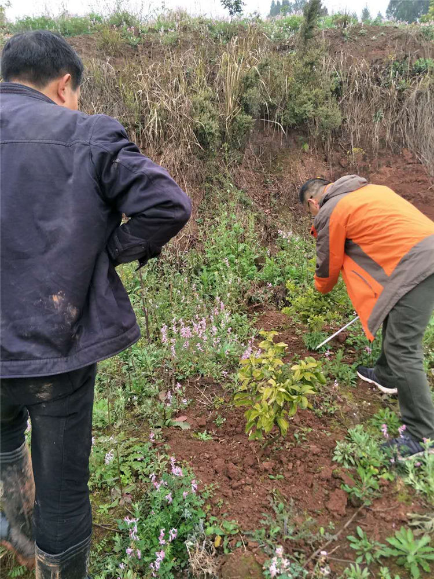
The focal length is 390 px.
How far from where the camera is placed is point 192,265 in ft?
17.8

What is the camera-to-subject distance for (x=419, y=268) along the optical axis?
2592mm

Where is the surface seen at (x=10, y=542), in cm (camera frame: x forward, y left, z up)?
(213, 114, -140)

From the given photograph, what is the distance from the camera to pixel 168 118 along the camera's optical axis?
638 centimetres

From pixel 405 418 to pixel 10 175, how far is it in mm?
2757

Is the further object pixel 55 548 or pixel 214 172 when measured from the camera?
pixel 214 172

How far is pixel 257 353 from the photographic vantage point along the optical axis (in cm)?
347

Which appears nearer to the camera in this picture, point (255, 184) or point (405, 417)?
point (405, 417)

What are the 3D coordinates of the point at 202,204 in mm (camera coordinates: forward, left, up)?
(6281, 240, 1381)

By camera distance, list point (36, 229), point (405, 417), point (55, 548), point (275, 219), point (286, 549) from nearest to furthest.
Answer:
1. point (36, 229)
2. point (55, 548)
3. point (286, 549)
4. point (405, 417)
5. point (275, 219)

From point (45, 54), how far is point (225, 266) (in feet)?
12.6

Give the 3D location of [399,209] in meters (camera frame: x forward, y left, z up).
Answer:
(2.86, -1.35, 0.59)

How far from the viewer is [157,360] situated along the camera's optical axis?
145 inches

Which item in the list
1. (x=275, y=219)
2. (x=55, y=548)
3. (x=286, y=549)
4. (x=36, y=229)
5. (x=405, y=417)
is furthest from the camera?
(x=275, y=219)

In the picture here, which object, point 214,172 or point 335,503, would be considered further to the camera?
point 214,172

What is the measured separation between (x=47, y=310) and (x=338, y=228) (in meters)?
2.23

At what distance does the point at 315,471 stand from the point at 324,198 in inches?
82.4

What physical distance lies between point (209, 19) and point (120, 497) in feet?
31.6

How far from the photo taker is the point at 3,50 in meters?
1.67

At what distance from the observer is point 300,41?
7199mm

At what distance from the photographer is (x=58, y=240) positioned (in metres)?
1.52

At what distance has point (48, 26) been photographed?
8.80 m

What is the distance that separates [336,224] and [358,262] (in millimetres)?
345
